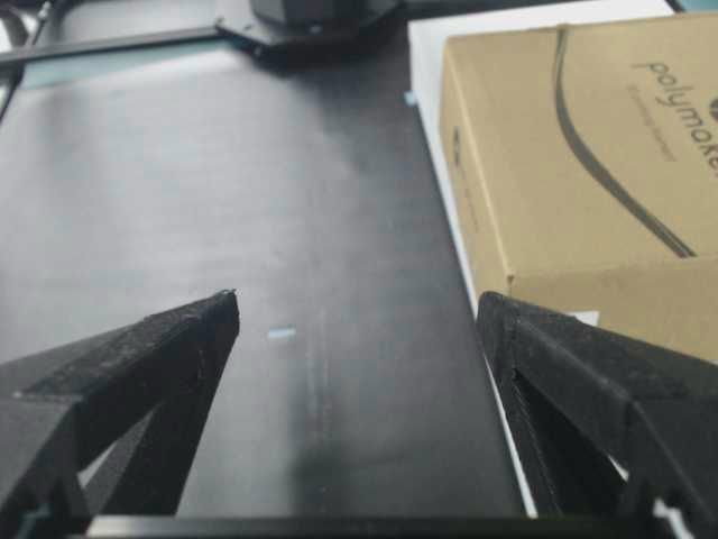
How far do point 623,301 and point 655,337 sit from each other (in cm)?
3.8

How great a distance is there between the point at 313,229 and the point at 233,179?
0.103m

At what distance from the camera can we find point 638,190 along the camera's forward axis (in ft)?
1.189

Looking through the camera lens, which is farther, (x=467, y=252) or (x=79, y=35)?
(x=79, y=35)

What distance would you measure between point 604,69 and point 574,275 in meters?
0.174

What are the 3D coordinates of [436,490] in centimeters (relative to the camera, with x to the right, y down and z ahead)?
(4.6, 11.7, 40.7)

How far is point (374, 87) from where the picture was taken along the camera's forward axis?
2.315 feet

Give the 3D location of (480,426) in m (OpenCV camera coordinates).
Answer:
(0.075, 0.087, 0.432)

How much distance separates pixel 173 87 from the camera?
0.746 meters

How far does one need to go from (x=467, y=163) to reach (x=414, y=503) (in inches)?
7.84

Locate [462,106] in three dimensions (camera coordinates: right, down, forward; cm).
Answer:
(6.5, -10.4, 43.5)

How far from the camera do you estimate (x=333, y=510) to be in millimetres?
406

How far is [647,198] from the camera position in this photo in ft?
1.174

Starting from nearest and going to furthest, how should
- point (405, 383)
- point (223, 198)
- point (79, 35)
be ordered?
point (405, 383), point (223, 198), point (79, 35)

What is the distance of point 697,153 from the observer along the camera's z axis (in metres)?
0.377

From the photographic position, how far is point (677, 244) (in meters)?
0.334

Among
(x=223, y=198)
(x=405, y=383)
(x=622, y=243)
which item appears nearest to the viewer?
(x=622, y=243)

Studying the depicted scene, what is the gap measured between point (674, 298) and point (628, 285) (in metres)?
0.027

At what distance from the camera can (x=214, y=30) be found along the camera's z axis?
2.648ft

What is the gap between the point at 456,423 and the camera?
43.5 cm

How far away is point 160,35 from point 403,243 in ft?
1.449

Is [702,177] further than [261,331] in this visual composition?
No
